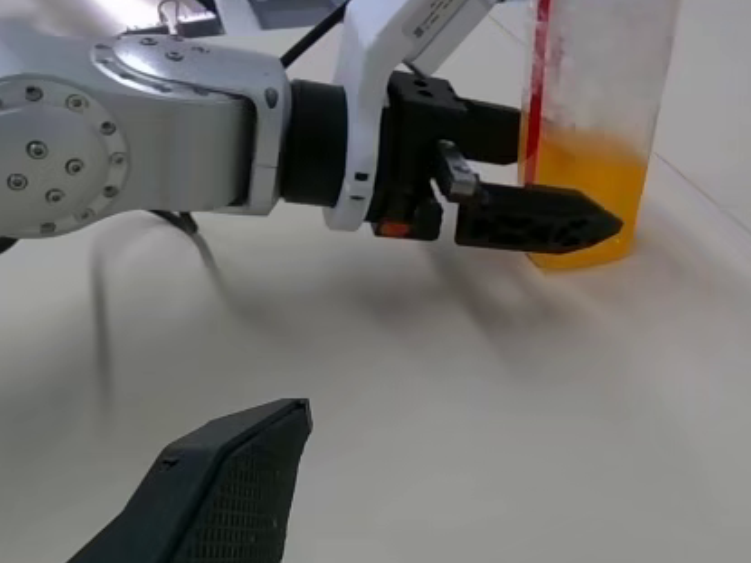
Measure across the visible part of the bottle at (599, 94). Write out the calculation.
Real size ~ 5.9 cm
Opposite edges: (528, 88), (661, 101)
Apparent size = sqrt((661 - 528)**2 + (101 - 88)**2) = 134 px
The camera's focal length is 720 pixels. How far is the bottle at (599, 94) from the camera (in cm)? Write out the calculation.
Distance from the camera = focal length * real size / apparent size = 720 * 5.9 / 134 = 31.7 cm
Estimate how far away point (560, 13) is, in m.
0.278
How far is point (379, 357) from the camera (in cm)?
30.2
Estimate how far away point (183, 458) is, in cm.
7.6
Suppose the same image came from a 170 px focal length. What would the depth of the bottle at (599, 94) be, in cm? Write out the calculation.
Distance from the camera = focal length * real size / apparent size = 170 * 5.9 / 134 = 7.5 cm
